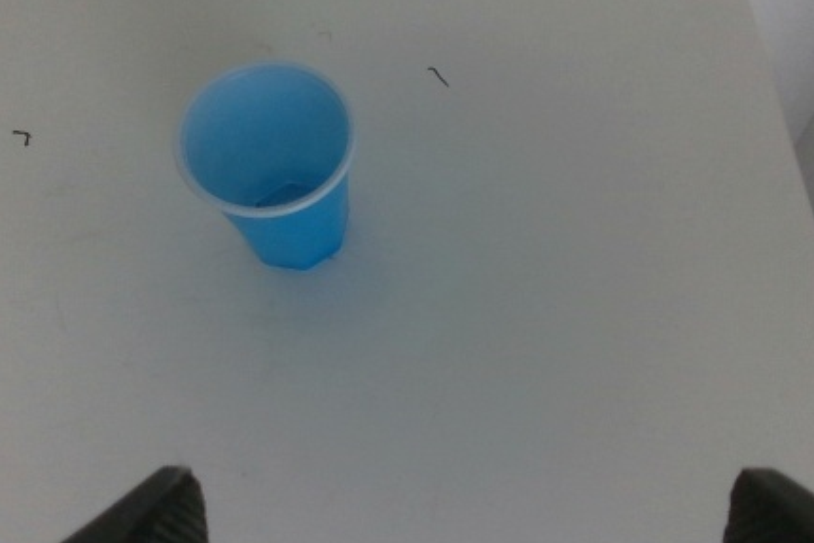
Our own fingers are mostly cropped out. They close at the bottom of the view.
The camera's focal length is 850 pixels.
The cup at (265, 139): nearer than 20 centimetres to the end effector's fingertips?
No
